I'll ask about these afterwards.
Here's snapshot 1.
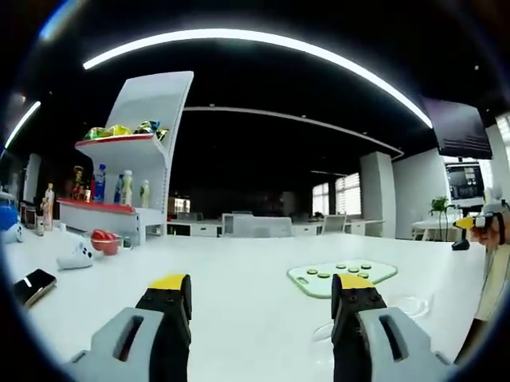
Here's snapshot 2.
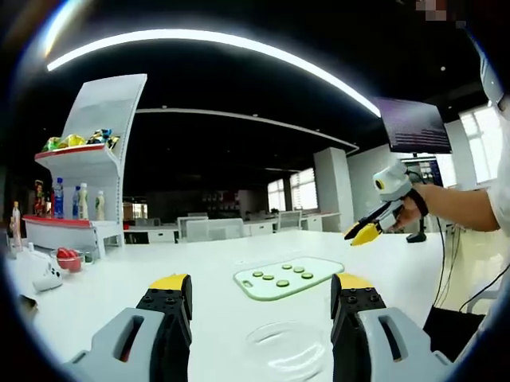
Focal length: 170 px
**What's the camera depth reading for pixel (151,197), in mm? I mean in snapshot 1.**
885 mm

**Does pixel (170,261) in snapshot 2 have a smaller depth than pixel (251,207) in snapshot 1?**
yes

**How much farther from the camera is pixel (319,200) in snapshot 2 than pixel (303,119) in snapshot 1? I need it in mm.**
2063 mm

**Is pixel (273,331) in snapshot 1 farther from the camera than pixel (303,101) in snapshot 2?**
no

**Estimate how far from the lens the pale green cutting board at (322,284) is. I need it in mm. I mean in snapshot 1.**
310 mm

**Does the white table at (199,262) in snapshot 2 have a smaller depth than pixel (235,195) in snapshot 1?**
yes

